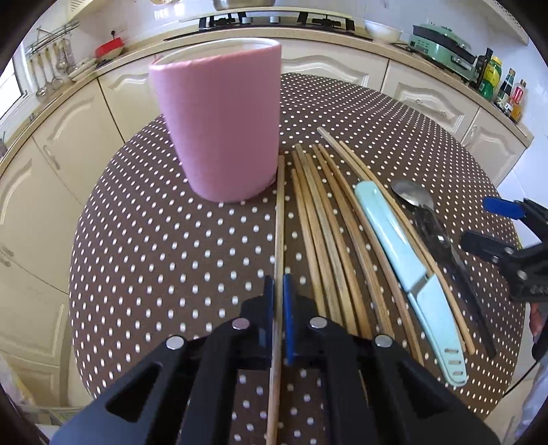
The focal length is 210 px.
Q: Which is the more distant of the surface at (397,164) and the single chopstick located at (279,219)?
A: the surface at (397,164)
Q: Give me the range from the camera to the surface at (244,220). Give it in millimeters.
A: approx. 154mm
Q: How far away from the viewer does the surface at (406,292) sit? Give it in millimeters.
A: approx. 124mm
Q: Compute the norm of the vector from the surface at (297,160) to the single chopstick located at (279,219). Give it in millimeters.
A: approx. 69mm
Q: Depth estimate for the surface at (286,157), please. Give it in millimeters.
A: approx. 190mm
Q: Determine whether the surface at (383,164) is positioned at a distance of less than 500mm from the camera. Yes or no?
A: yes
Q: For the surface at (297,160) and the surface at (367,277), which is farther from the camera?
A: the surface at (297,160)
